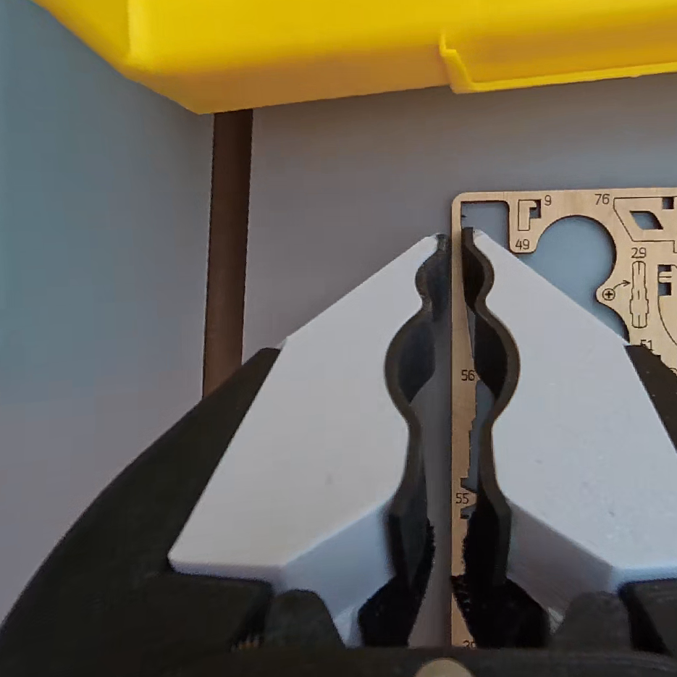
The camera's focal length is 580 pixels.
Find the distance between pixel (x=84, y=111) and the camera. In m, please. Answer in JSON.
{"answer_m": 0.196}
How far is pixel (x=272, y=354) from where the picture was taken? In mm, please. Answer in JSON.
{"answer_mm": 100}
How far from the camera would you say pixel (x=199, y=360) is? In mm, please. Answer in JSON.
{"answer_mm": 183}
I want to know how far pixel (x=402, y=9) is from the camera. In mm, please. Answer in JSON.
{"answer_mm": 102}
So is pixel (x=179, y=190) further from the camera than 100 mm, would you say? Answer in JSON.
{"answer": true}
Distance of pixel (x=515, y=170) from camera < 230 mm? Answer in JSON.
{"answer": true}
